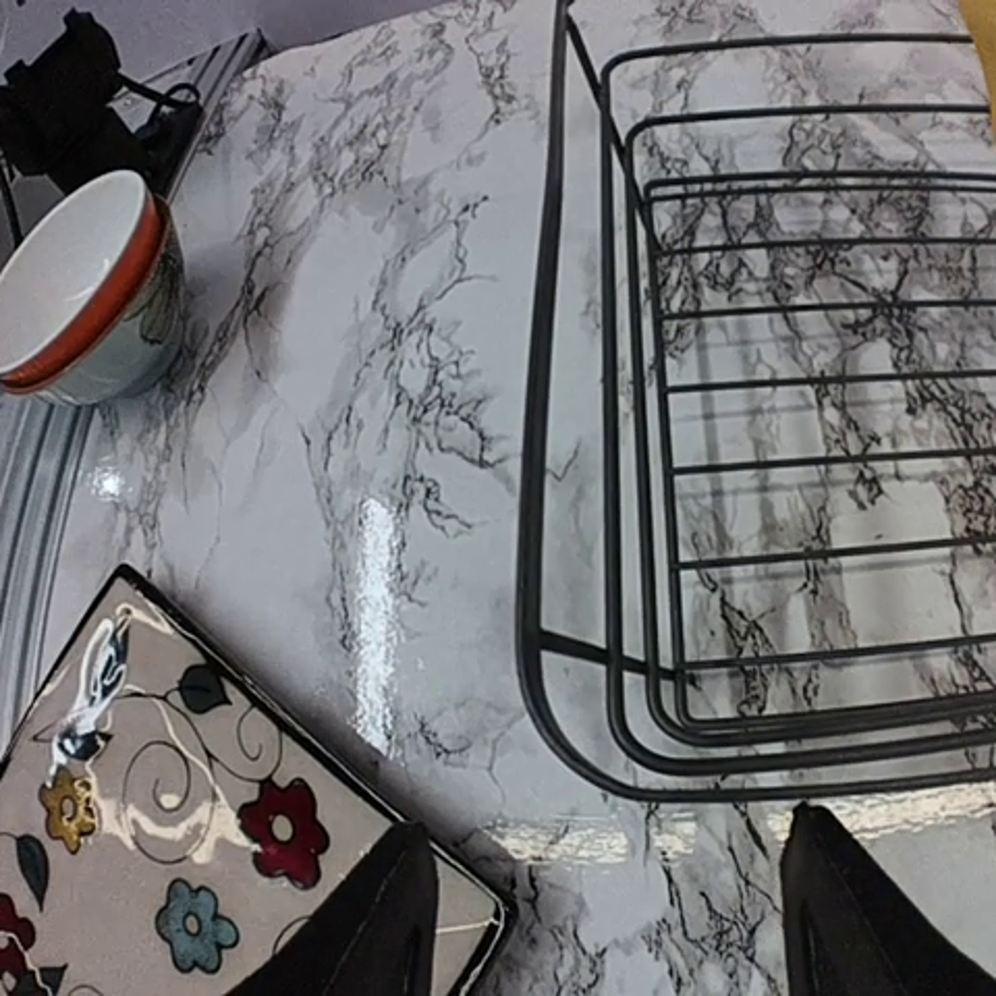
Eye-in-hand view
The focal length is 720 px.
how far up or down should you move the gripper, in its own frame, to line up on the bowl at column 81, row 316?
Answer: Up: 4.8 centimeters.
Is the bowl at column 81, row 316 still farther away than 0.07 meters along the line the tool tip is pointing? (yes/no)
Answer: Yes.
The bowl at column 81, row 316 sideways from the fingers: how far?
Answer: Left: 21.2 centimeters.
